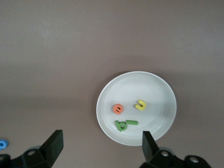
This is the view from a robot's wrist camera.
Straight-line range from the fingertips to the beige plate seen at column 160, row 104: 22.7 centimetres.
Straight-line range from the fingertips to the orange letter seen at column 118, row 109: 18.5 centimetres.
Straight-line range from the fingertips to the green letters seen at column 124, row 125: 20.5 centimetres.
